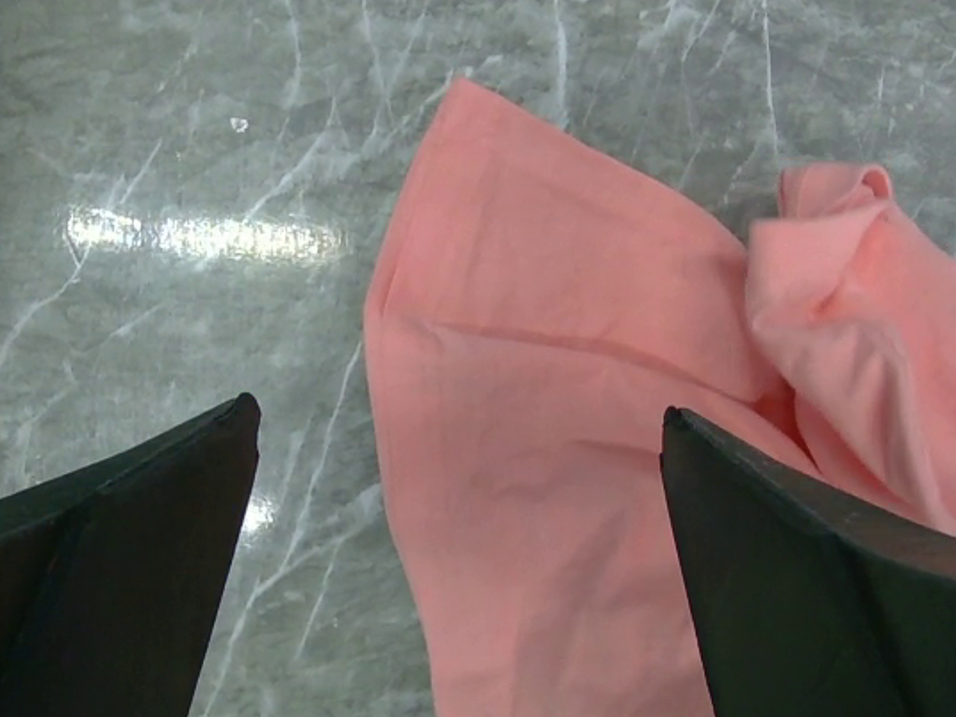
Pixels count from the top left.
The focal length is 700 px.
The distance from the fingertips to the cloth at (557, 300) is 19.3 centimetres.
